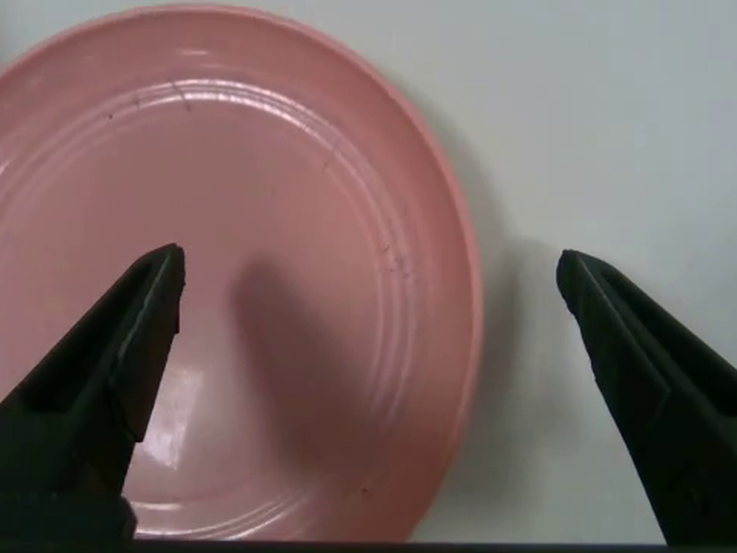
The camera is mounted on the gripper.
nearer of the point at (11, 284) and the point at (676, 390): point at (676, 390)
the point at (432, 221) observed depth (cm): 14.6
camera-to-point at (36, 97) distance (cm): 16.3
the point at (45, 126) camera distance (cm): 16.6
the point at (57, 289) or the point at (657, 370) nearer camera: point at (657, 370)
